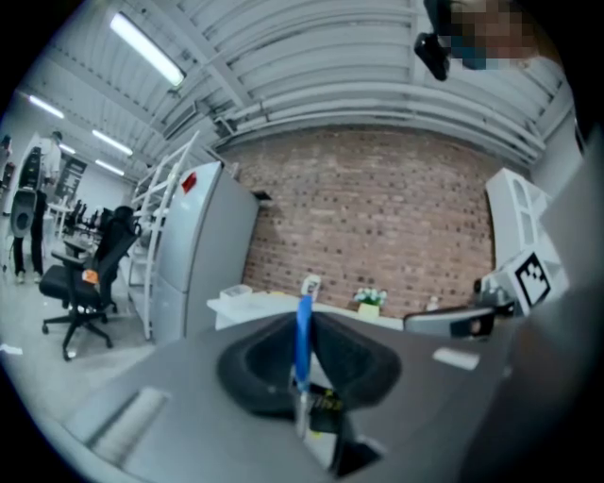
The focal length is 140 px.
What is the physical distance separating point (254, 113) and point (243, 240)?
1.62 meters

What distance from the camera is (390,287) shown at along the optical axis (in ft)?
2.81

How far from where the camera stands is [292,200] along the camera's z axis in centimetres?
123.1

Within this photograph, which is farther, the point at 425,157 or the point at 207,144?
the point at 207,144

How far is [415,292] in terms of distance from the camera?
0.79 m

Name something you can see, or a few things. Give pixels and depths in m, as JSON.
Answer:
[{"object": "blue handles", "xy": [304, 330], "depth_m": 0.097}]

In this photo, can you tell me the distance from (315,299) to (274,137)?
73.47 inches

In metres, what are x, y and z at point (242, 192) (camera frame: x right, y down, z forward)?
(-0.475, -0.377, 1.021)

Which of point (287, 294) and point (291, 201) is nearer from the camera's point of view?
point (287, 294)

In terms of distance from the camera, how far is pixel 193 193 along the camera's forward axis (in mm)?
774

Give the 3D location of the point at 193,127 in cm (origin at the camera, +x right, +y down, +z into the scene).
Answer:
(-158.7, -165.3, 142.1)

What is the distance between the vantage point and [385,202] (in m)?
0.98

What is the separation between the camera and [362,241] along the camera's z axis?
97.6 cm

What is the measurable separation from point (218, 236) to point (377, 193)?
1213mm

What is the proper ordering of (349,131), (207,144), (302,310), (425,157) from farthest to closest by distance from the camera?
(207,144) → (349,131) → (425,157) → (302,310)

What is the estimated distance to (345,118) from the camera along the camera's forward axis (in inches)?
50.01

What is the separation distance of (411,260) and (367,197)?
0.57 meters

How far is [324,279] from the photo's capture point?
3.298 ft
